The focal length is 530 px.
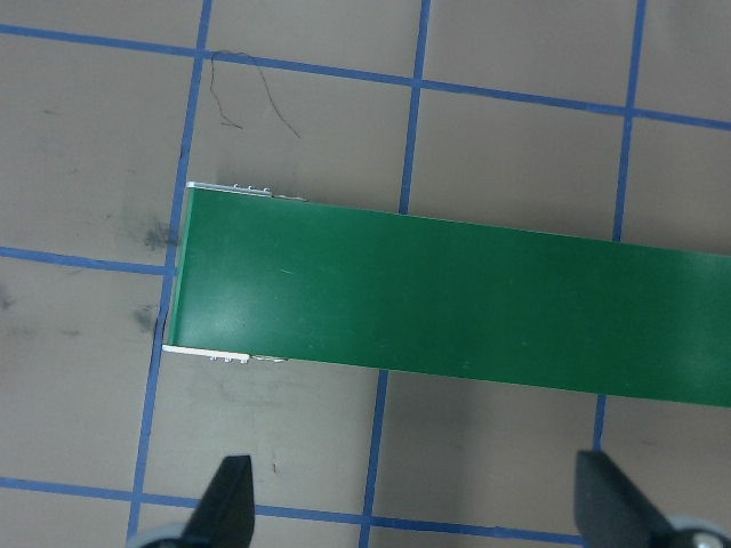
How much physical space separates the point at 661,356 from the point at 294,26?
20.35 inches

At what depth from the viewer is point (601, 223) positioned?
0.591m

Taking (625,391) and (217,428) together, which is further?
(217,428)

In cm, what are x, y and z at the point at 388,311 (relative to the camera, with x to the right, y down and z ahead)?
(1.7, 3.6, 50.2)

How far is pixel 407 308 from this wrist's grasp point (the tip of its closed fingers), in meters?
0.344

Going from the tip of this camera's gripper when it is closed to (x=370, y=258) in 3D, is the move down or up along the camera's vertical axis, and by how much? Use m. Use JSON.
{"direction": "up", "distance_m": 0.072}

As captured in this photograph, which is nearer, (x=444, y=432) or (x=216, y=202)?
(x=216, y=202)

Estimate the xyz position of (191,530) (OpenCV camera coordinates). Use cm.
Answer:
(-3.8, 5.4, 11.1)

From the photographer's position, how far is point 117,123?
571 mm

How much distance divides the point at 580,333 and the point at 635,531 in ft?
1.391

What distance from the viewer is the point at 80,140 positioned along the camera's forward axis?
56.8 centimetres

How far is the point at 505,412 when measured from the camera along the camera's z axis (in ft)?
1.883

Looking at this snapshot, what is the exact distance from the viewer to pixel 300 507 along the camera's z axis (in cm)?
55.8

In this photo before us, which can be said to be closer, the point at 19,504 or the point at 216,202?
the point at 216,202

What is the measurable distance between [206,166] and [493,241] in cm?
31.6

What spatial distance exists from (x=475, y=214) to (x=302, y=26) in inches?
11.17

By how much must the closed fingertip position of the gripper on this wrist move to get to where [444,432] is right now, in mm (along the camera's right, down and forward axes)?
(68, 113, 409)

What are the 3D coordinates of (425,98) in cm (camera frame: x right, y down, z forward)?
(6.1, -19.5, 58.9)

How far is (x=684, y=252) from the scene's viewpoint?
52.1 centimetres

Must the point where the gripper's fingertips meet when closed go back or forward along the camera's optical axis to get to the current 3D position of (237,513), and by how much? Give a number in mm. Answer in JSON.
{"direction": "back", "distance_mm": 31}

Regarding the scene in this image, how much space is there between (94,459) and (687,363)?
60.8 centimetres

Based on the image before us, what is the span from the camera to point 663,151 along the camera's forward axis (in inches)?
23.61

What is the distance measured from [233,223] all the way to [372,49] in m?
0.258

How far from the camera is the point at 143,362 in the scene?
55.8 cm

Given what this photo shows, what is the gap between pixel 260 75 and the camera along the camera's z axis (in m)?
0.581
